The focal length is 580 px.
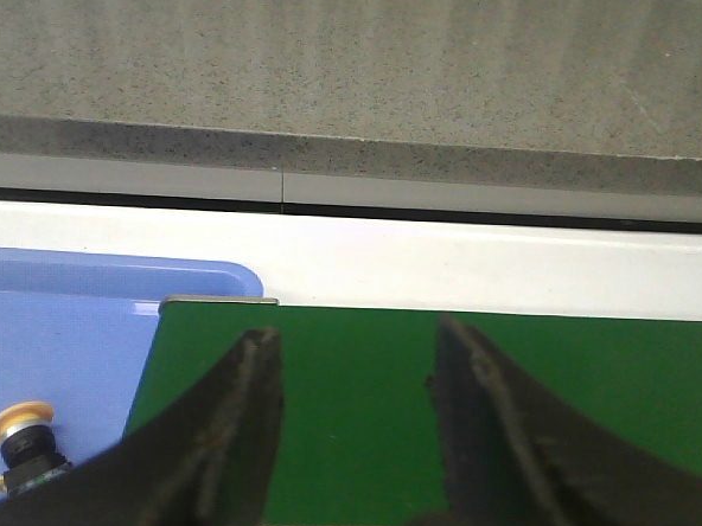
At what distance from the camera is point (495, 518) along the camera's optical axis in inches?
3.38

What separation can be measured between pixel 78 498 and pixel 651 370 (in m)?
0.398

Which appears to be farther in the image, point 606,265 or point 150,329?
point 606,265

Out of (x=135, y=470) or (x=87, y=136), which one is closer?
(x=135, y=470)

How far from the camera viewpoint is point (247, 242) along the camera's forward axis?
555mm

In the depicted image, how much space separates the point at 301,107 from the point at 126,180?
18.5 centimetres

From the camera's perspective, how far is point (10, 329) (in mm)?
457

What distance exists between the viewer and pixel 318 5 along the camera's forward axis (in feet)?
2.494

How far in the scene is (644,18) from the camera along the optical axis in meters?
0.807

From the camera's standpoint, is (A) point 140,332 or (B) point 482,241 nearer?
(A) point 140,332

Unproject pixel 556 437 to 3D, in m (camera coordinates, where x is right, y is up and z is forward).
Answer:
(0.027, -0.022, 0.077)

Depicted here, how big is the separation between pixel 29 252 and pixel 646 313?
52.3 centimetres

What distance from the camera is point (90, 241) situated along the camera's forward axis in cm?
54.1

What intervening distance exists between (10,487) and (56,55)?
0.441 m

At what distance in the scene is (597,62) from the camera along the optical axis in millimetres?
688

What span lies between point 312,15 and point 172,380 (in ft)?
1.775

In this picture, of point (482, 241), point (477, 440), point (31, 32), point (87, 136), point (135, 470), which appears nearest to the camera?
point (135, 470)

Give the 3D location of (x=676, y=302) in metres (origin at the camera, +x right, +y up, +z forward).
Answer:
(0.290, -0.035, 0.524)

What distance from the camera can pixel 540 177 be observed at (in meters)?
0.560

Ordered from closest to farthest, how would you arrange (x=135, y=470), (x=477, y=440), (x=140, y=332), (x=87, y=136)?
(x=135, y=470) → (x=477, y=440) → (x=140, y=332) → (x=87, y=136)

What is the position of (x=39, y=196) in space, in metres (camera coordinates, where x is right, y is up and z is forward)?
(-0.309, 0.067, 0.583)

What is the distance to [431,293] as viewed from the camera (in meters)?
0.521

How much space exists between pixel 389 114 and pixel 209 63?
0.681 feet
